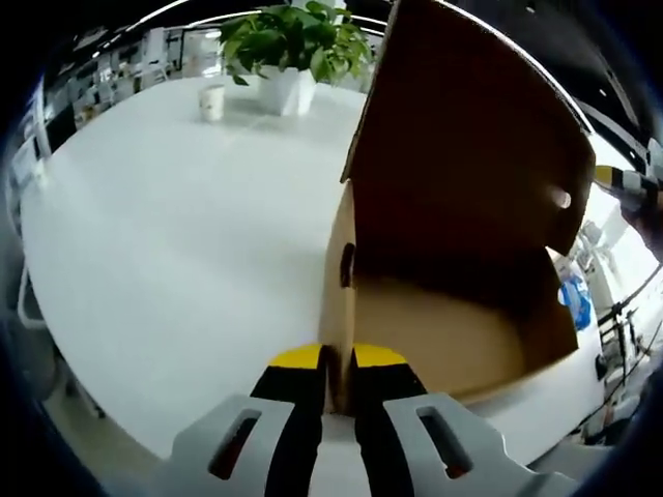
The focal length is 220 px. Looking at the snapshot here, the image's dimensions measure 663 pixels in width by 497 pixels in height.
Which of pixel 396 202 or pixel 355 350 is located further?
pixel 396 202

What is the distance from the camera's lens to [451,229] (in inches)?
7.46

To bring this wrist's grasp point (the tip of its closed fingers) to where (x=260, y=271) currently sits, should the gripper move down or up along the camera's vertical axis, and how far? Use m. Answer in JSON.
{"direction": "up", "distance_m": 0.027}

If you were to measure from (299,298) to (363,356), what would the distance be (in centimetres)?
11.2

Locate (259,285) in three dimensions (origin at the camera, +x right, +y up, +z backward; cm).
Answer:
(-7.3, -3.5, -18.9)

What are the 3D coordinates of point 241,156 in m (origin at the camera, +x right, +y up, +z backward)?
(-0.157, 0.145, -0.307)

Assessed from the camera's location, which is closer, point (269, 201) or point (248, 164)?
point (269, 201)

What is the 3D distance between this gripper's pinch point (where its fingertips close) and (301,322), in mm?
62

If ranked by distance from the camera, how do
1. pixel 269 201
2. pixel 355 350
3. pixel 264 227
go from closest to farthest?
pixel 355 350, pixel 264 227, pixel 269 201

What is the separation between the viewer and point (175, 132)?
333mm

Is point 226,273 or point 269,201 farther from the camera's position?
point 269,201

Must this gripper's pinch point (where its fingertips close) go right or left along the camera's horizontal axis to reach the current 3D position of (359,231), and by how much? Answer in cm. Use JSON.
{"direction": "right", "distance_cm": 2.1}

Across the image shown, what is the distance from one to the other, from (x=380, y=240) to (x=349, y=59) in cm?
44.8

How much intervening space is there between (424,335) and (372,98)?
0.649 feet

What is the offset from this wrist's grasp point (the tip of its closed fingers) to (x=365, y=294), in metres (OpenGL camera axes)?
(0.026, 0.007, -0.075)

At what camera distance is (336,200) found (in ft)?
0.935

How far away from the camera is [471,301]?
0.716ft

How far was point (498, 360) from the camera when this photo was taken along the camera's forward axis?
17.5cm

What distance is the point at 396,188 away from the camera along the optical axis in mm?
164

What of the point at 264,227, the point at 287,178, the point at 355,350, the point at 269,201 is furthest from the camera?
the point at 287,178

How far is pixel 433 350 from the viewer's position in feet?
0.570

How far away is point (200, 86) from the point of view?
613mm

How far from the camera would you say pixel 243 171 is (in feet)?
0.934

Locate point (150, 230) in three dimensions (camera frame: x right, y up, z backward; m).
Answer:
(-0.223, 0.020, -0.188)

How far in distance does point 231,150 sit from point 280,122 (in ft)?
0.529

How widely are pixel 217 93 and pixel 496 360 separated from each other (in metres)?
0.661

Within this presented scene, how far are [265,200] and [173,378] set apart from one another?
22.2 cm
